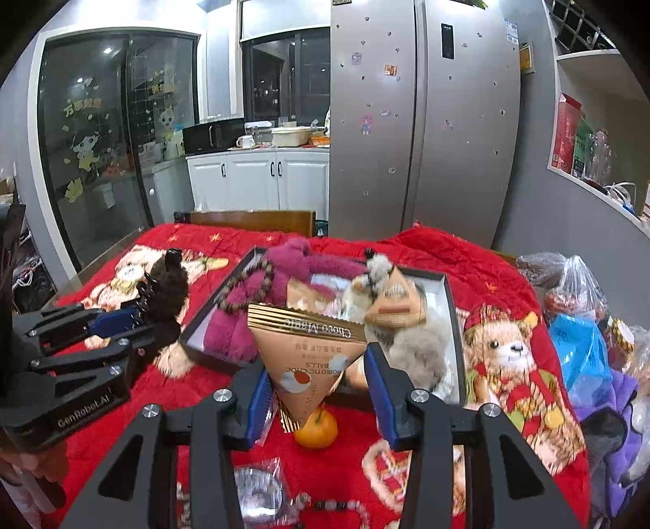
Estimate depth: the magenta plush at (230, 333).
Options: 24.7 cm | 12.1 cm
24.7 cm
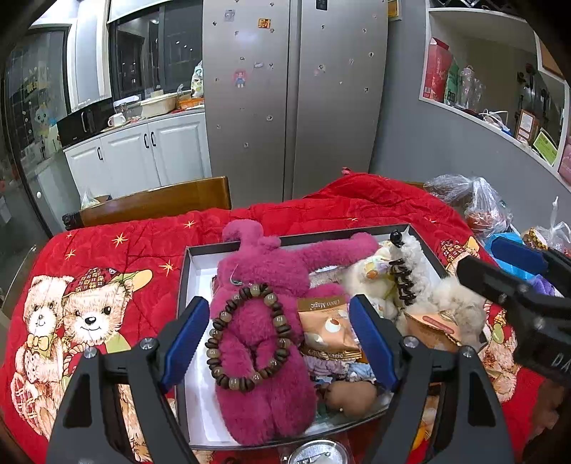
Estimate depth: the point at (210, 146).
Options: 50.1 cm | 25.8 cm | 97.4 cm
97.4 cm
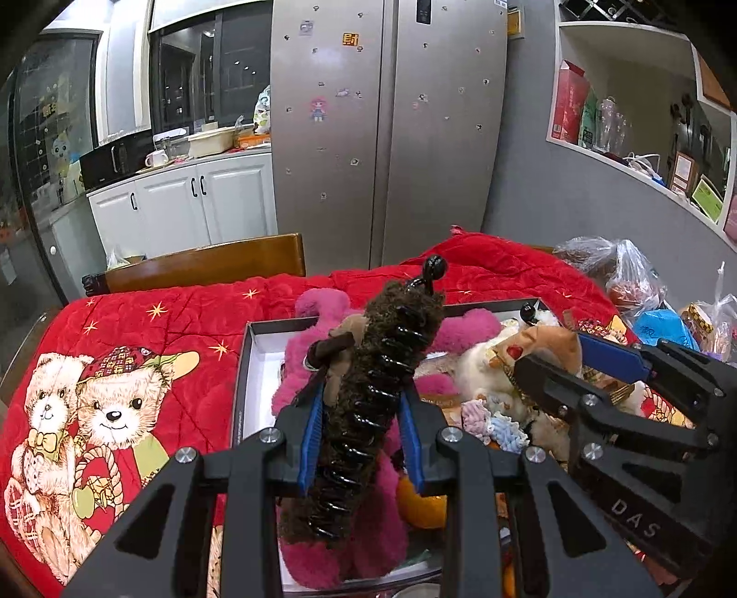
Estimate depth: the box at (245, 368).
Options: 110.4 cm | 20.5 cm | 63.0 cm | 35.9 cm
20.5 cm
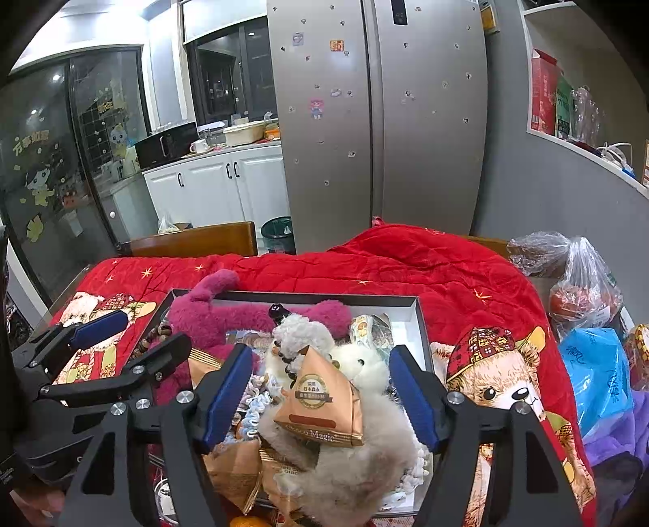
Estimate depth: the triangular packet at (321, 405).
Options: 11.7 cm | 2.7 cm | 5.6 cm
11.7 cm
